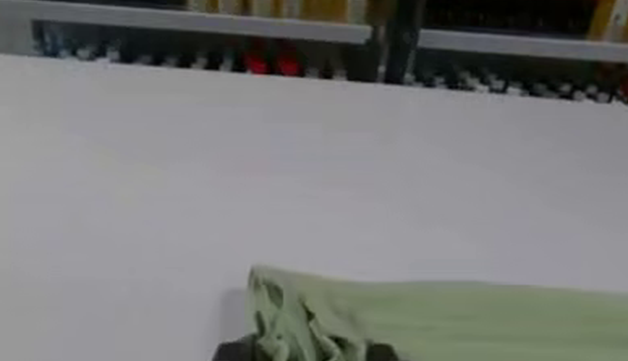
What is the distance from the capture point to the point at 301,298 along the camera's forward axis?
0.286 metres

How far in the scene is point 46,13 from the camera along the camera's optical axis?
3.897 ft

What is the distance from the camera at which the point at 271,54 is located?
4.682 feet

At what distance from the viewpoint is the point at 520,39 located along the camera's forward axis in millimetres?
1298

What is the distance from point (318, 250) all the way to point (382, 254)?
41 mm

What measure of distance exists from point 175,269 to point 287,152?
169 mm

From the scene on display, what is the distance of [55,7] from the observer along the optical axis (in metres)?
1.182

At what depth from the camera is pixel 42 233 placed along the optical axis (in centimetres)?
31.0

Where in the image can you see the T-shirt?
(530,360)

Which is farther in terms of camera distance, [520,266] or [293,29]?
[293,29]

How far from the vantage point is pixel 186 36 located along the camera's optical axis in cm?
147.3

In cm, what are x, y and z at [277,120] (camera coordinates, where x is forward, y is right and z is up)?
(49.0, -3.4, 5.4)

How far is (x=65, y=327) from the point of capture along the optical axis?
0.825 feet

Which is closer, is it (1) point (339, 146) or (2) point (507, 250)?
(2) point (507, 250)

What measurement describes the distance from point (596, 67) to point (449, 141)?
4.288 feet

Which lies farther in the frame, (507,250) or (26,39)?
(26,39)

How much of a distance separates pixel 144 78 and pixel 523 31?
1064mm

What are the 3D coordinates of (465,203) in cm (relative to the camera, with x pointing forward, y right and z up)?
(39.7, 11.0, -1.7)
